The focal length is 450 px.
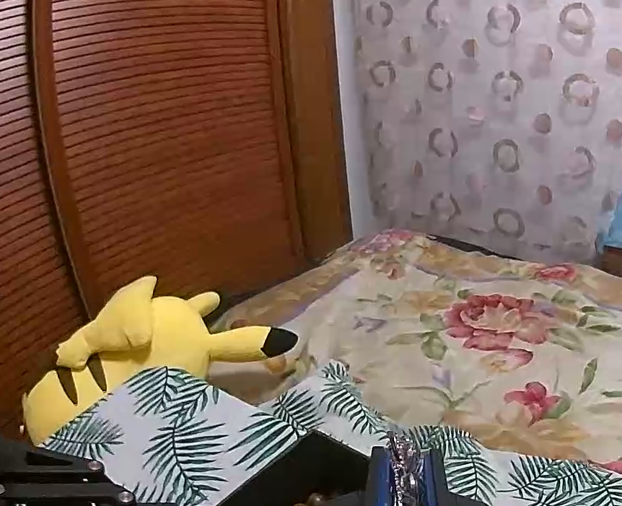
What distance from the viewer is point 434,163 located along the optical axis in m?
2.106

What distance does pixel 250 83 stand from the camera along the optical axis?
1244 millimetres

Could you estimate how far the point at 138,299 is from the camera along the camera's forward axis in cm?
75.2

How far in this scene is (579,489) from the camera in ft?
1.500

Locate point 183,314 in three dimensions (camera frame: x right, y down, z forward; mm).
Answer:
(-237, 103, 797)

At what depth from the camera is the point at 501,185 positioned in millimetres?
1898

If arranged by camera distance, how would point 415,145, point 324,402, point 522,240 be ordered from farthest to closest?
point 415,145, point 522,240, point 324,402

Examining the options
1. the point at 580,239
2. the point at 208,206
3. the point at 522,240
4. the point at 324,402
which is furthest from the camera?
the point at 522,240

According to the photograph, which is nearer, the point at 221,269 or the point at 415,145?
the point at 221,269

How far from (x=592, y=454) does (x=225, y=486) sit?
56.7cm

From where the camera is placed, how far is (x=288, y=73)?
1.325 metres

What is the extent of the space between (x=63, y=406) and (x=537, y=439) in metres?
0.783

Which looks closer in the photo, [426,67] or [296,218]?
[296,218]

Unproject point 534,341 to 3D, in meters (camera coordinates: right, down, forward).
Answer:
(0.486, 0.181, 0.871)

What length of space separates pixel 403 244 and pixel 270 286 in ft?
1.504

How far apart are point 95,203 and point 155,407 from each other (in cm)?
69.8

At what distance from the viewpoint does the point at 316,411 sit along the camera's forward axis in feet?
2.095

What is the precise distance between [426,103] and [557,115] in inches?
24.78

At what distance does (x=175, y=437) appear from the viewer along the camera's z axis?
358mm

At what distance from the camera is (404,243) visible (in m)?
1.443

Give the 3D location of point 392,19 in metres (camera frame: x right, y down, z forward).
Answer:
(0.332, -1.199, 2.006)

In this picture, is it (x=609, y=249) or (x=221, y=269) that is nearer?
(x=221, y=269)

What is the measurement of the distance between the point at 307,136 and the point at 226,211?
400 millimetres
